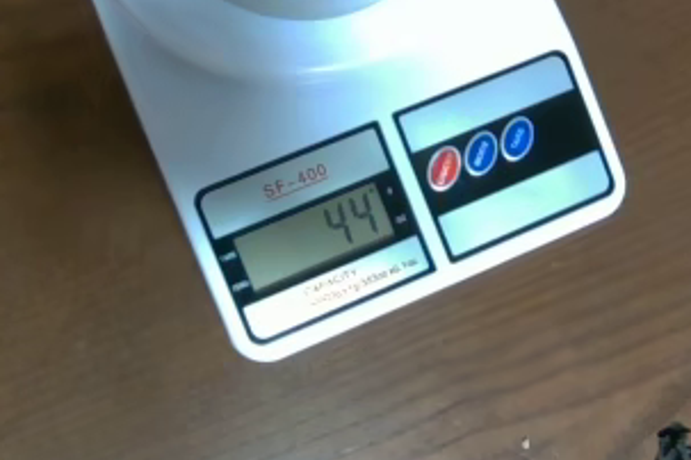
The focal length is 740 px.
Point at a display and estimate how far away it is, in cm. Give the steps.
Pixel: (338, 226)
Edge pixels: (246, 265), (385, 208)
Apparent span = √((385 − 246)² + (265 − 208)²) = 150 px
True span ≈ 5.1 cm
Depth = focal length × true span / apparent span = 740 × 5.1 / 150 = 25.2 cm
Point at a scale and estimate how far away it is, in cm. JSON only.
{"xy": [379, 137], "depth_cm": 25.4}
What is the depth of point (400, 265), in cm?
25.3
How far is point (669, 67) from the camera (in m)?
0.29
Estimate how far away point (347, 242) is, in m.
0.25
